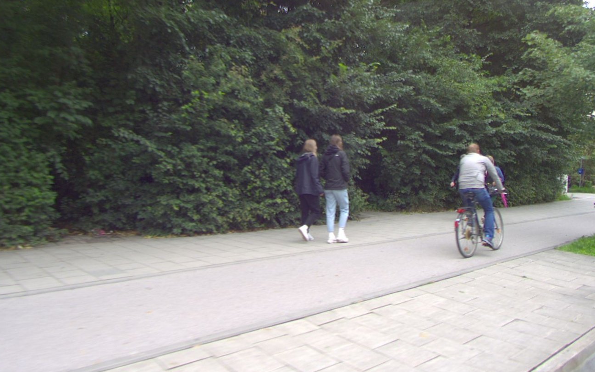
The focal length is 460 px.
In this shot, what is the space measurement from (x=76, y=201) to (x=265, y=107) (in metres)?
4.09

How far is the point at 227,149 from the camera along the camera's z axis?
29.3 ft

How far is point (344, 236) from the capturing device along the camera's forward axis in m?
7.76

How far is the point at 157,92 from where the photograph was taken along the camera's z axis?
8.39m

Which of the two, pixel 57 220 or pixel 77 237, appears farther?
pixel 57 220

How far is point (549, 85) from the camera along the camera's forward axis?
28.2 ft

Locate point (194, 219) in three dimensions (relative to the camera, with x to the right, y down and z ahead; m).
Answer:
(-1.93, 0.61, 8.41)

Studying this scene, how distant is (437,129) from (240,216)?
25.5 feet

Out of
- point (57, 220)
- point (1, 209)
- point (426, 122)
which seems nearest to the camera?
point (1, 209)

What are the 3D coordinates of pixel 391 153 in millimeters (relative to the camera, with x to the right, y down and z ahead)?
(2813, -942, 13868)

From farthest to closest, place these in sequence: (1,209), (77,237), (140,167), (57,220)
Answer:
(57,220)
(140,167)
(77,237)
(1,209)

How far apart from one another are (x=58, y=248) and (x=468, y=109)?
12076 mm

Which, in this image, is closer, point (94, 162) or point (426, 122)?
point (94, 162)

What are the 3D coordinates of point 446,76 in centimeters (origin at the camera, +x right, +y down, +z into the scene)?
(465, -331, 1451)

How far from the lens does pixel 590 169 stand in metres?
31.5

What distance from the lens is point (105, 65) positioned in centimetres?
895

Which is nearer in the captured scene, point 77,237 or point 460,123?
point 77,237

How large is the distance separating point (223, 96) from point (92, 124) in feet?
8.30

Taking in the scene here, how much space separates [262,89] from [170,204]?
314 centimetres

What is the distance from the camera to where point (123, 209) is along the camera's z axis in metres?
8.38

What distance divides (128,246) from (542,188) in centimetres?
1727

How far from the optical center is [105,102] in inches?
333

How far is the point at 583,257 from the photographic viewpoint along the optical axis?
24.8ft
